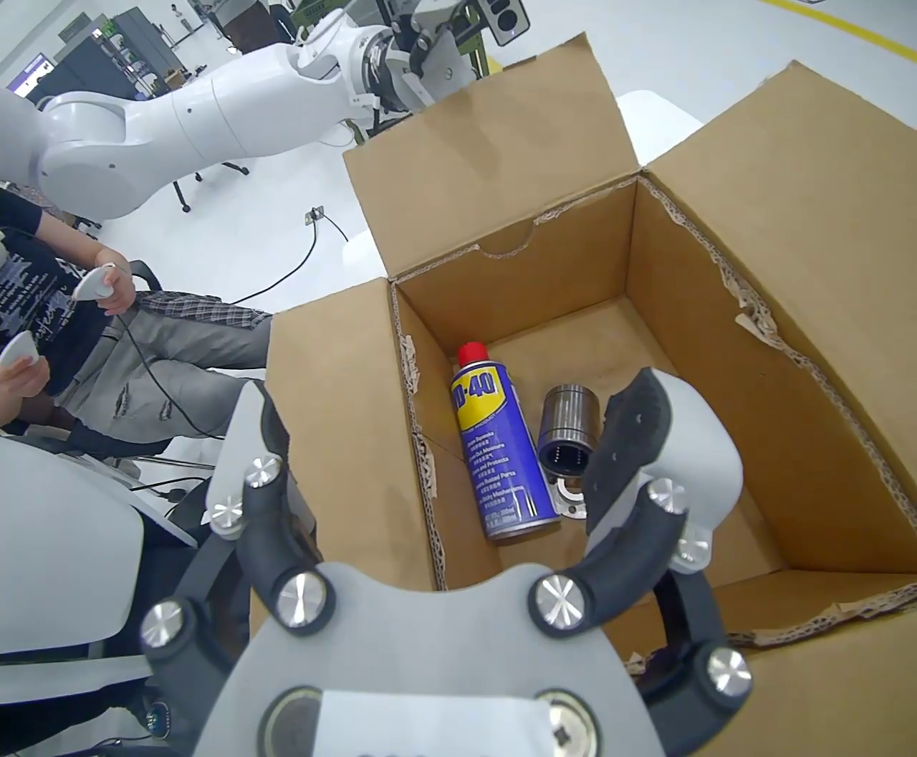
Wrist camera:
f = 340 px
**How wide is the can at <507, 477> from the gripper's point of view? Give it in centimetres.**
About 6.1 centimetres

**The can at <507, 477> and the box at <753, 264>: which of them is farther from the lens?**
The can

